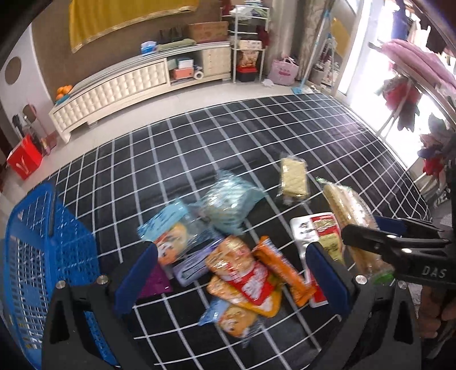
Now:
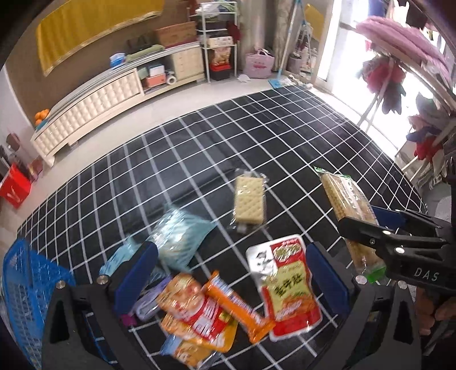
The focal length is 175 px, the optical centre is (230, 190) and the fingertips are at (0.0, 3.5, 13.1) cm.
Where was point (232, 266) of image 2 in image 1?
[278, 233]
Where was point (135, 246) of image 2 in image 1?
[186, 206]
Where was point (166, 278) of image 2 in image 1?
[217, 239]
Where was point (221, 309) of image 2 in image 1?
[270, 272]
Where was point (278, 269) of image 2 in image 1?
[319, 238]
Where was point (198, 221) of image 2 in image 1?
[253, 187]
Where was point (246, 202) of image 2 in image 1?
[291, 179]
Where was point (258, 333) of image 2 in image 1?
[305, 295]
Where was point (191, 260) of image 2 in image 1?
[239, 225]
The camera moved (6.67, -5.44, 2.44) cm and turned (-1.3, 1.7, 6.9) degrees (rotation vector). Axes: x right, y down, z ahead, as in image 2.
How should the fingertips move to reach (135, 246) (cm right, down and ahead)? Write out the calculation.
Same point in image 1: (186, 206)
Lens distortion: too large to triangulate
Estimated depth: about 20.7 cm
Right of the camera: about -13.2 cm
Down from the camera: about 7.7 cm
Offset = (right, down, depth) - fingertips = (-13.2, 7.7, 20.7) - (0.0, 3.5, 13.1) = (-13.2, 4.2, 7.6) cm
Between the fingers? no
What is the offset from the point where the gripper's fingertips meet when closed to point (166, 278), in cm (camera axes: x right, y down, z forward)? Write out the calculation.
Same point in image 1: (217, 239)
Lens distortion: too large to triangulate
Estimated depth: about 19.6 cm
Right of the camera: about -8.3 cm
Down from the camera: about 11.5 cm
Offset = (right, down, depth) - fingertips = (-8.3, 11.5, 19.6) - (0.0, 3.5, 13.1) = (-8.3, 8.0, 6.5) cm
Between the fingers? no
